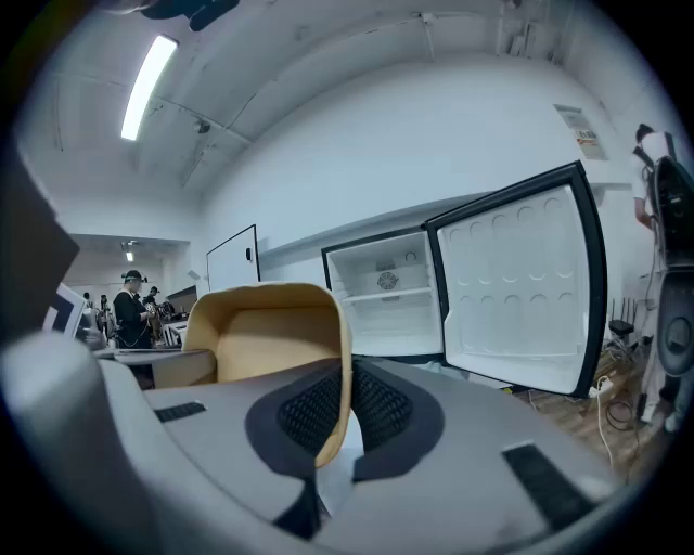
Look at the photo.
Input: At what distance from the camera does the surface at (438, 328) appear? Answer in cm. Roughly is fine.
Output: 49 cm
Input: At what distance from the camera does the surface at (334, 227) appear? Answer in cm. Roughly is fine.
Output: 114 cm
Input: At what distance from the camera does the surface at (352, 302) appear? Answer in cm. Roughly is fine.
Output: 78 cm
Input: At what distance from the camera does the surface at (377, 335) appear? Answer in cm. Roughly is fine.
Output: 76 cm
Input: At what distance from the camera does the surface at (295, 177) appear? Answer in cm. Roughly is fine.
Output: 128 cm
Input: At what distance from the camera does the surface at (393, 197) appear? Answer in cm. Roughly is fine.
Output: 96 cm
